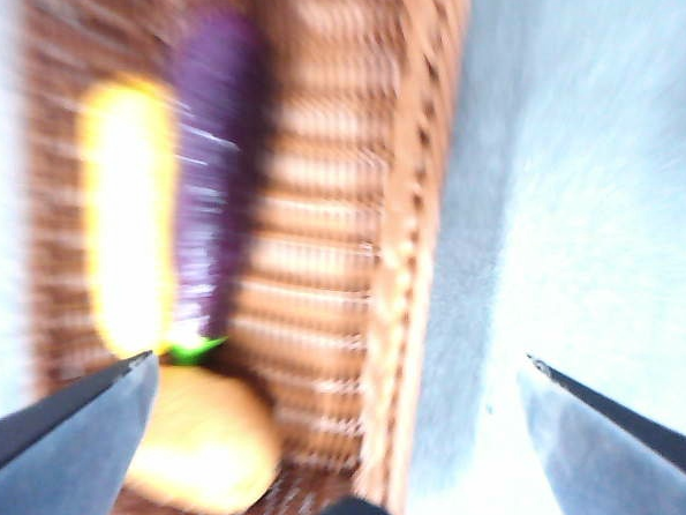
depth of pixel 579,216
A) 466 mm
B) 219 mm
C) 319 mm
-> B
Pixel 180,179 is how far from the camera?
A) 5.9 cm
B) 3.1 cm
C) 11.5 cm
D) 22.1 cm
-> D
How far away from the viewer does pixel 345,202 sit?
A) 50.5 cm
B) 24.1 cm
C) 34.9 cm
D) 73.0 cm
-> B
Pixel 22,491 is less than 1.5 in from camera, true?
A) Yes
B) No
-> B
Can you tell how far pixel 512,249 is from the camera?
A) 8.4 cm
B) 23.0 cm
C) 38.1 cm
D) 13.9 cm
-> B
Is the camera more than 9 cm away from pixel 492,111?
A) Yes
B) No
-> A
